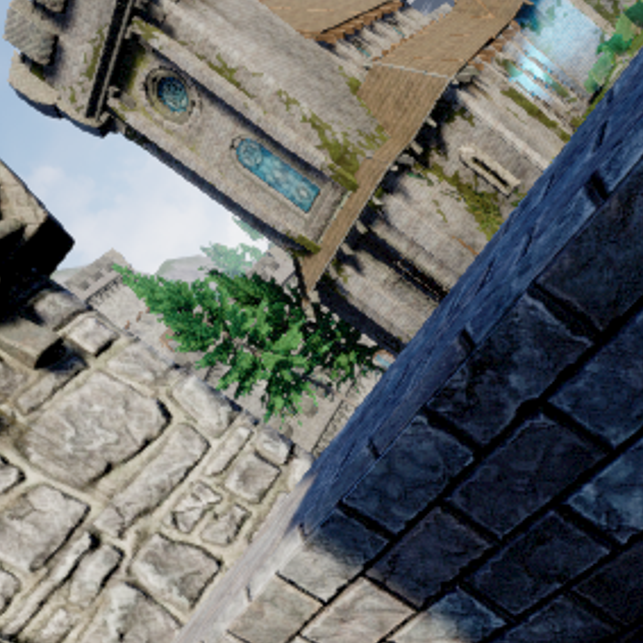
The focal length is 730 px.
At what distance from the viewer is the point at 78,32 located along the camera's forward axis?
31.7 meters

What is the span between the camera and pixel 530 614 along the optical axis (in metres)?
2.10

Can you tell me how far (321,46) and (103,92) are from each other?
9.59 m

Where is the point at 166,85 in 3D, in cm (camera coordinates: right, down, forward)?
(-577, -898, 3224)

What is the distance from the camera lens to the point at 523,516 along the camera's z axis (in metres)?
1.93

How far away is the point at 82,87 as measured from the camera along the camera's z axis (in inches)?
1289

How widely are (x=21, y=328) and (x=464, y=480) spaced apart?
5.28 m

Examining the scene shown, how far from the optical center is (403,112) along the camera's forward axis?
105 ft

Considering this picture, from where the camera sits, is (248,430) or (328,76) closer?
(248,430)

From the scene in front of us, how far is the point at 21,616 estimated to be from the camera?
4818 mm

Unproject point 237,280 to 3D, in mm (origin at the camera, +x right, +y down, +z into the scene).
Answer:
(-4125, -1815, 40507)

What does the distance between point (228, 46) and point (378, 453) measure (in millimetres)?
30548

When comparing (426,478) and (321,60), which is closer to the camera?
(426,478)

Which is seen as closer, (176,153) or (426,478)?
(426,478)

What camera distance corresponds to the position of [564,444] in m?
1.77

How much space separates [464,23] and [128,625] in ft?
136

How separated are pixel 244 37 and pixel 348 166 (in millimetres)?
6430

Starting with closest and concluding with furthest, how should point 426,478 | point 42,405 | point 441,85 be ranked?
point 426,478, point 42,405, point 441,85

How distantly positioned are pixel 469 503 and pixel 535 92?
125ft

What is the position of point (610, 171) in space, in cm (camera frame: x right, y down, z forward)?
(59, -30, 148)

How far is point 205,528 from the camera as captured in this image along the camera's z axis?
590 cm

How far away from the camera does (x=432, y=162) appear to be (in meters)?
32.2

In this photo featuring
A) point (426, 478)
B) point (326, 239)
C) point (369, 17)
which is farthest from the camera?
point (369, 17)
